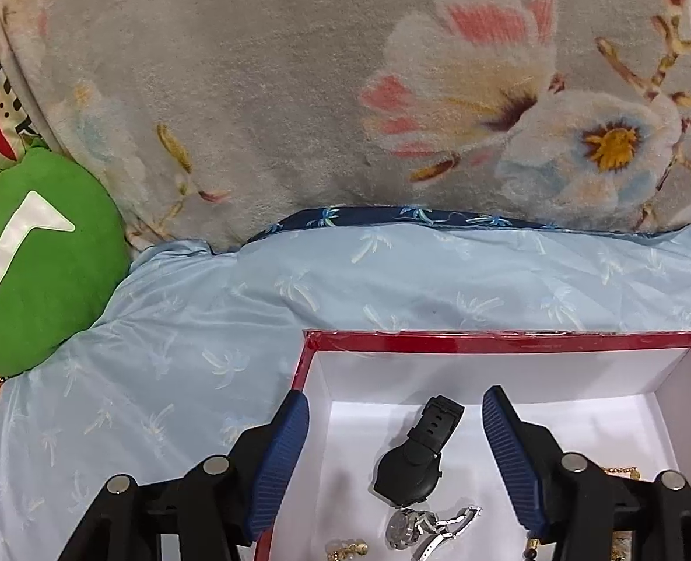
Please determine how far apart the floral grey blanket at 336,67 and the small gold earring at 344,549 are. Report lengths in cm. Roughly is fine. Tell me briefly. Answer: Looks like 38 cm.
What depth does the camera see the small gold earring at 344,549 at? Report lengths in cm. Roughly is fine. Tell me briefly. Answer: I'd say 20 cm.
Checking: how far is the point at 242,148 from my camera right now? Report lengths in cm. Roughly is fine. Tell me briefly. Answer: About 36 cm from the camera.
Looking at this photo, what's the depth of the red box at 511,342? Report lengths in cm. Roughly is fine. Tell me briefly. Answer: Estimated at 22 cm.
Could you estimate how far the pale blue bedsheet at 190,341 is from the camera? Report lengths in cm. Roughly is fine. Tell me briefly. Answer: Roughly 35 cm.
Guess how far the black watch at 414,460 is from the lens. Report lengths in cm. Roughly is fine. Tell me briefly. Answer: 22 cm, roughly.
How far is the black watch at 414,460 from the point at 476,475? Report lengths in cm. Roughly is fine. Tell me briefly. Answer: 6 cm
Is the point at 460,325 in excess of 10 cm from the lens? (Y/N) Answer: Y
